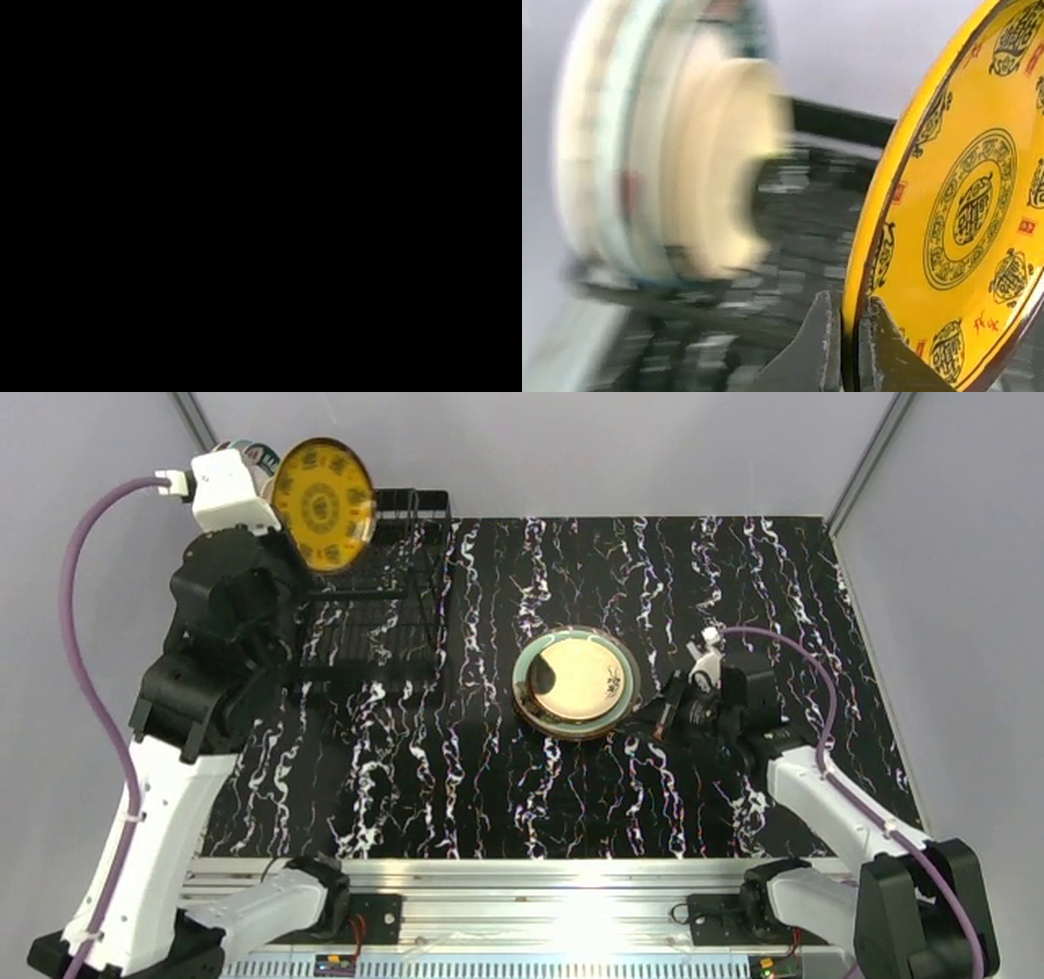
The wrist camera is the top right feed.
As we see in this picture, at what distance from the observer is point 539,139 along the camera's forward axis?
57.3 centimetres

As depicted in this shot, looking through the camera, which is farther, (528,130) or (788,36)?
(788,36)

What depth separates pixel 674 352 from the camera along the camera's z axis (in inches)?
24.04

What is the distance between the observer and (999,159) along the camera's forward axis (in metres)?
0.195

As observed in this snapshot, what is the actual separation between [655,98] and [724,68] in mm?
83

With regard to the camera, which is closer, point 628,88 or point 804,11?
point 628,88

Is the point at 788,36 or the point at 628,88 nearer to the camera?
the point at 628,88

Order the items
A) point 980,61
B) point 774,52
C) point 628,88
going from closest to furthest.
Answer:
point 980,61
point 628,88
point 774,52

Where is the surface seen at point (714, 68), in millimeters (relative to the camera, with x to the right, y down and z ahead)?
(-42, -80, 382)

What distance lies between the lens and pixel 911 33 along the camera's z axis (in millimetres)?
623

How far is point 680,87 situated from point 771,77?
0.298 ft

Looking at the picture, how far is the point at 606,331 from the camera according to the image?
24.82 inches

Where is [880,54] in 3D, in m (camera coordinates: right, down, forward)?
(0.110, -0.158, 0.656)

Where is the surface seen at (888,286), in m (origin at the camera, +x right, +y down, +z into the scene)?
(0.032, 0.028, 0.175)

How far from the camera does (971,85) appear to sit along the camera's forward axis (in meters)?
0.167

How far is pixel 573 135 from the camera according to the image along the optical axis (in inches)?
12.03

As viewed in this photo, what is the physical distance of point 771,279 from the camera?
0.669 m

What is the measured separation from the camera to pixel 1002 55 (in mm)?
170

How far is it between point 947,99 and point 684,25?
7.99 inches

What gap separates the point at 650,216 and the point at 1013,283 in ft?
0.676

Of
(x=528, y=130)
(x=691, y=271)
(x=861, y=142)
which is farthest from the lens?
(x=861, y=142)

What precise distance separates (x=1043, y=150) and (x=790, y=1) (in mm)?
480

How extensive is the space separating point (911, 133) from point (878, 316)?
1.59 inches
